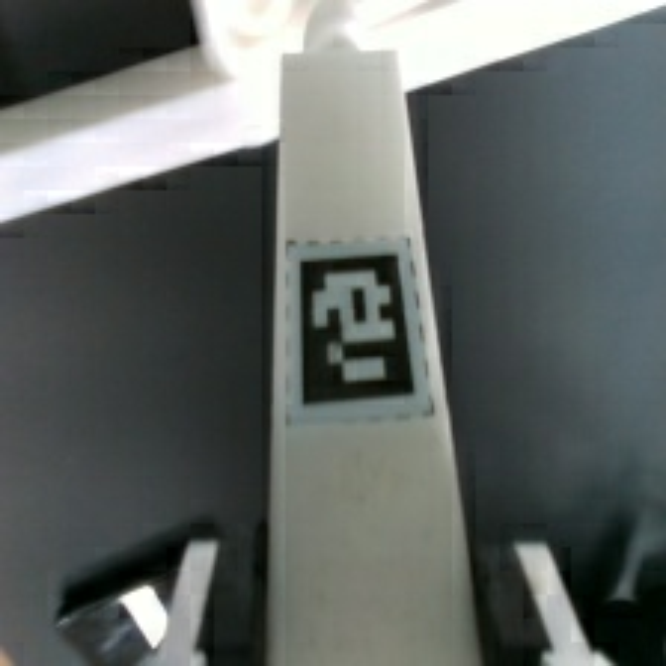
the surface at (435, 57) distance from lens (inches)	9
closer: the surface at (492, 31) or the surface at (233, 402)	surface at (492, 31)
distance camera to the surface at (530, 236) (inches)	12
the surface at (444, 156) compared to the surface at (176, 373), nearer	surface at (444, 156)
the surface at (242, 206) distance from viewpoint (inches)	11
